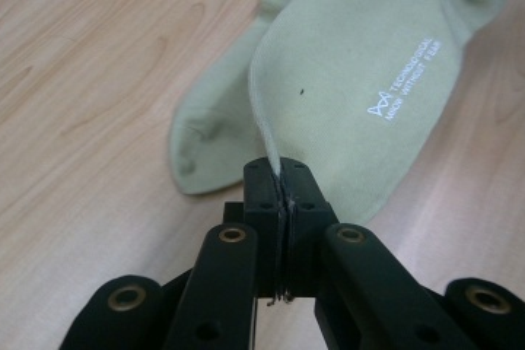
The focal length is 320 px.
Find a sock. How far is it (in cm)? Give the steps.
Pixel: (356, 63)
Endpoints: (273, 23), (436, 119)
Size in the image = sqrt((436 - 273)^2 + (119 - 23)^2) = 189 px
True size ≈ 6.9 cm
Distance = focal length * true size / size in the image = 320 * 6.9 / 189 = 11.7 cm
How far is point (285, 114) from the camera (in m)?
0.110
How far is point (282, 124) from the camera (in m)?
0.110
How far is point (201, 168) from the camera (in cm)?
18.8
